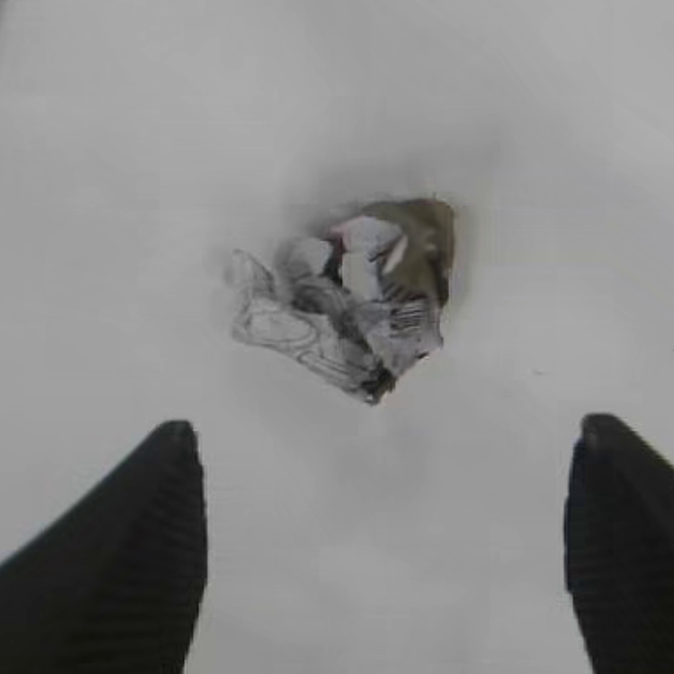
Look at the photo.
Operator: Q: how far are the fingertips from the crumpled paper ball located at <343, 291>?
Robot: 0.065 m.
